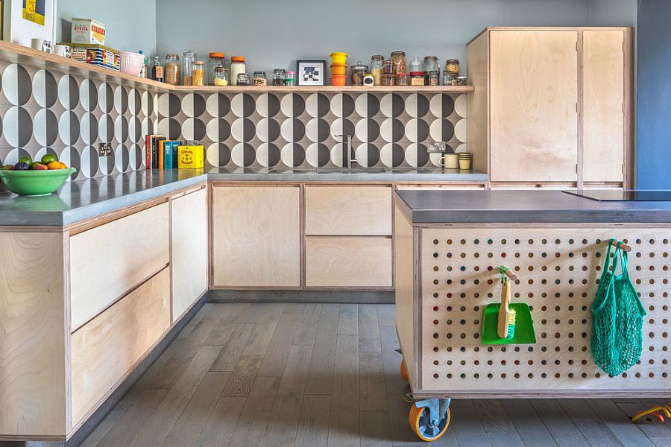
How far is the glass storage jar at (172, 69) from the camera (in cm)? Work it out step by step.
Edges: (172, 54), (172, 85)
Actual span ≈ 22.4 cm
Span in the image = 85 - 54 = 31 px
Focal length ≈ 670 px
Depth = focal length × actual span / span in the image = 670 × 22.4 / 31 = 484.1 cm
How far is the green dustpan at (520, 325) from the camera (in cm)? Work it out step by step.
Edges: (481, 325), (533, 324)
Actual span ≈ 18.1 cm
Span in the image = √((533 - 481)² + (325 - 324)²) = 52 px
Depth = focal length × actual span / span in the image = 670 × 18.1 / 52 = 233.2 cm
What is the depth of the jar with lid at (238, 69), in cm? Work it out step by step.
Edges: (236, 56), (236, 85)
Actual span ≈ 21.4 cm
Span in the image = 85 - 56 = 29 px
Depth = focal length × actual span / span in the image = 670 × 21.4 / 29 = 494.4 cm
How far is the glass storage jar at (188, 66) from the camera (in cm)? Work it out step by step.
Edges: (190, 50), (184, 85)
Actual span ≈ 25.8 cm
Span in the image = √((190 - 184)² + (85 - 50)²) = 36 px
Depth = focal length × actual span / span in the image = 670 × 25.8 / 36 = 480.2 cm
